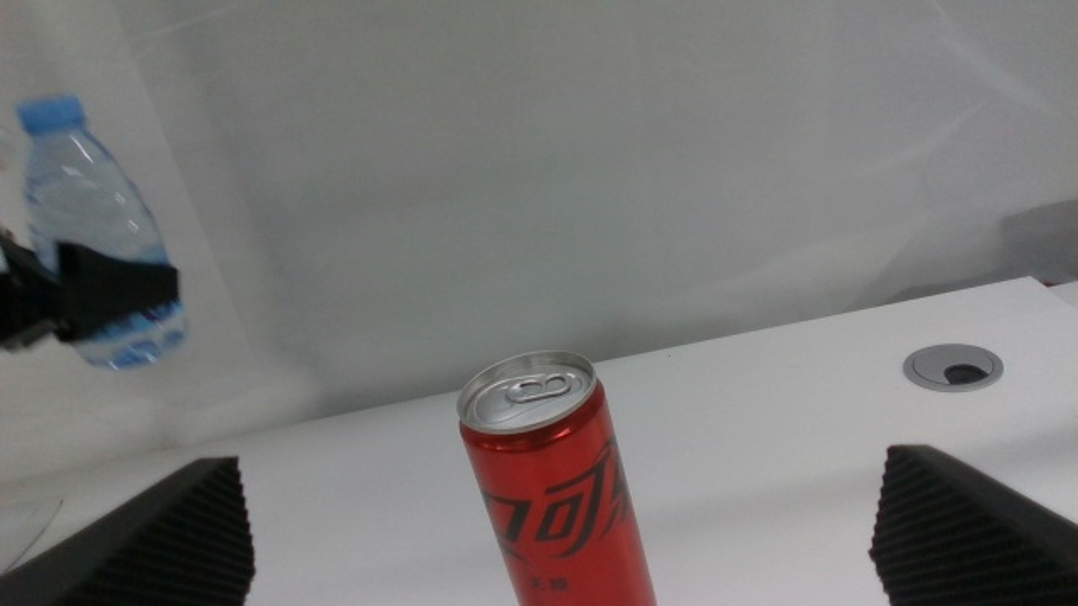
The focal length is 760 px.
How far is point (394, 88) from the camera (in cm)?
53.8
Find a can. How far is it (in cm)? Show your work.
Pixel: (556, 490)
Opposite edges: (485, 506), (624, 471)
Size in pixels = sqrt((624 - 485)^2 + (506 - 471)^2) = 143 px
Physical size: about 5.3 cm
Distance from the camera = focal length * physical size / size in pixels = 760 * 5.3 / 143 = 28.2 cm
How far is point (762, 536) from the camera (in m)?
0.392
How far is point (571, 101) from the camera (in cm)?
54.5
